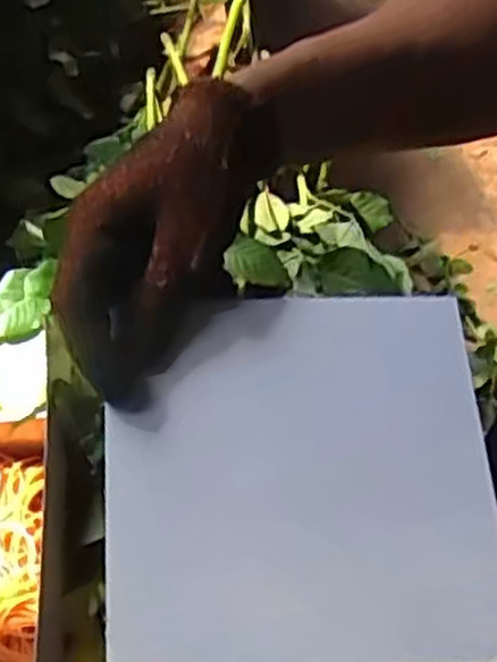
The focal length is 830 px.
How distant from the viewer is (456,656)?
31.5 centimetres

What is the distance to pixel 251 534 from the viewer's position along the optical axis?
326 mm

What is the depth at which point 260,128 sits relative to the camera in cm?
38.6

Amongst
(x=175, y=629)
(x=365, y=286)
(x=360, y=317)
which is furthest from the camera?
(x=365, y=286)

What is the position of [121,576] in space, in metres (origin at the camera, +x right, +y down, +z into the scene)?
(-0.049, 0.094, 0.313)

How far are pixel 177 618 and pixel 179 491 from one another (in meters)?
0.05

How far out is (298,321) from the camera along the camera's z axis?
37.0 centimetres

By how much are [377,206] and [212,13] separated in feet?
1.52

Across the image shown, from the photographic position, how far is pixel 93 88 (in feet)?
2.63

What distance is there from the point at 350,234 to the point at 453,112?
5.57 inches

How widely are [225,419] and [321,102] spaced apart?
160 mm

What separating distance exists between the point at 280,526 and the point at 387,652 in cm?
6.1

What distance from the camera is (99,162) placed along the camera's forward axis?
28.54 inches

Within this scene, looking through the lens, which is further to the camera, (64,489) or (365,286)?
(365,286)

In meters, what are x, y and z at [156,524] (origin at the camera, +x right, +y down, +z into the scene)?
(-0.036, 0.076, 0.323)

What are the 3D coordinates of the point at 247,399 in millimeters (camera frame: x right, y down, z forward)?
(0, 29, 351)

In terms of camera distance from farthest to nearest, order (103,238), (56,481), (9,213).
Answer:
(9,213)
(56,481)
(103,238)

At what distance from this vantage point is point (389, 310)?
376mm

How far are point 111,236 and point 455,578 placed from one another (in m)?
0.19

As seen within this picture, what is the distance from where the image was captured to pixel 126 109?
825 mm

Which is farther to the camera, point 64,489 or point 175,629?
point 64,489

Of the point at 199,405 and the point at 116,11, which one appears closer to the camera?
the point at 199,405

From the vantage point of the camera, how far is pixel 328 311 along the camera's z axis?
37.4 centimetres
